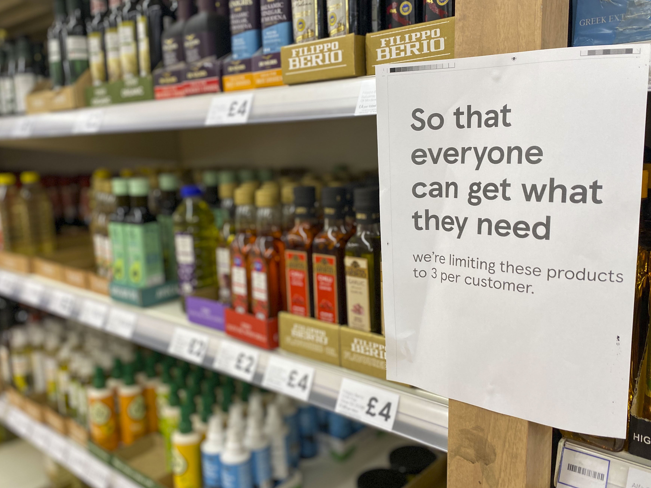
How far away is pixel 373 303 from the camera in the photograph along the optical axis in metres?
0.90

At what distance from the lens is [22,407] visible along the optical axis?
1.91 meters

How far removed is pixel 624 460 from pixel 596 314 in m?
0.24

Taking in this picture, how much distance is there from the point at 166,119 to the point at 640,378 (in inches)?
39.7

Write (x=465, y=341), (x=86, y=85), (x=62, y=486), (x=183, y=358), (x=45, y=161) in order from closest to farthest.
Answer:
(x=465, y=341) → (x=183, y=358) → (x=86, y=85) → (x=62, y=486) → (x=45, y=161)

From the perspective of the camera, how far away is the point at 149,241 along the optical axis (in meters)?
1.39

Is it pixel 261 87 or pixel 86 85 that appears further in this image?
pixel 86 85

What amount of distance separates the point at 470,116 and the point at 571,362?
29 cm

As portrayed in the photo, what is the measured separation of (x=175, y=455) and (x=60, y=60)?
125cm

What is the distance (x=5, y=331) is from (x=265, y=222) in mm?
1608

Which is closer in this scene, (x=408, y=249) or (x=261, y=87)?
(x=408, y=249)

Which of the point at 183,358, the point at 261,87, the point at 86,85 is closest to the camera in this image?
the point at 261,87

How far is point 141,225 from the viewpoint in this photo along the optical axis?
139 centimetres

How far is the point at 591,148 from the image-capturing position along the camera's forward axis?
50 cm

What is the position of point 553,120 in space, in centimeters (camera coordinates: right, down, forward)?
(24, -13, 51)

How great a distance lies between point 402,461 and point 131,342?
1185 mm

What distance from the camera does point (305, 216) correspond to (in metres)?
1.03

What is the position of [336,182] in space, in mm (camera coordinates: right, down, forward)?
(27, -156, 1244)

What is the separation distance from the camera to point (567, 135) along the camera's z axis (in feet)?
1.67

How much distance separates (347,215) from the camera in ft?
3.35

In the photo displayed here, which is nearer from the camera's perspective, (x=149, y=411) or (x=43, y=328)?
(x=149, y=411)

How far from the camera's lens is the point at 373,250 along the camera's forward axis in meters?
0.89

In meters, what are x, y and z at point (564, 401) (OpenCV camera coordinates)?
(0.26, 0.17, 0.55)
